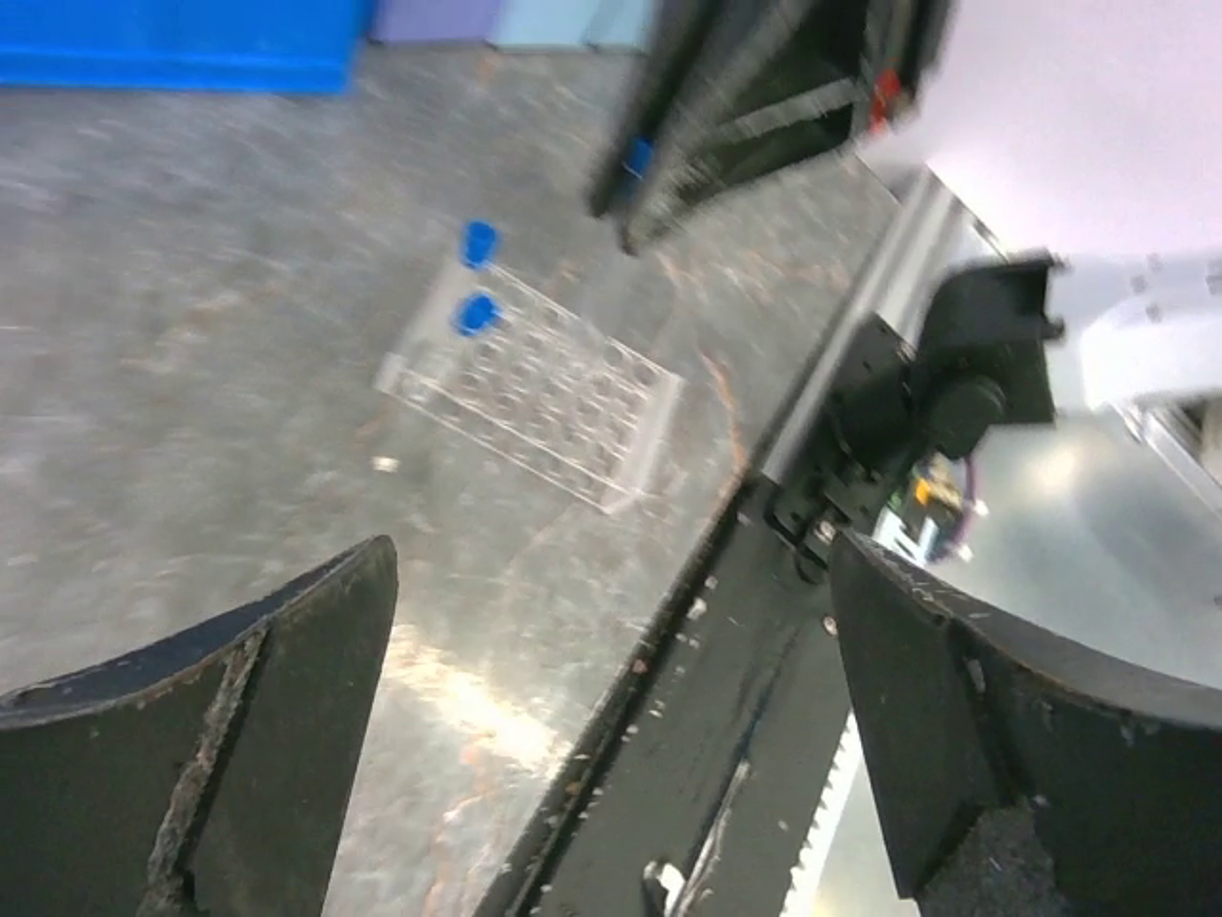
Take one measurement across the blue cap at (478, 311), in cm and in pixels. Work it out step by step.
Real span ≈ 1.8 cm
Edges: (454, 324), (495, 303)
Apparent span = √((495 − 454)² + (324 − 303)²) = 46 px
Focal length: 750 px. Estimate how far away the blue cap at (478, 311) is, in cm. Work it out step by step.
Depth = focal length × real span / apparent span = 750 × 1.8 / 46 = 29.3 cm
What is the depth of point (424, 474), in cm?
34.9
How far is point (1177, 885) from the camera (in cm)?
6.1
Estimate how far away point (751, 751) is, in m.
0.379
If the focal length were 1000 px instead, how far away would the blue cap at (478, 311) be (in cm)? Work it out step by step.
Depth = focal length × real span / apparent span = 1000 × 1.8 / 46 = 39.1 cm
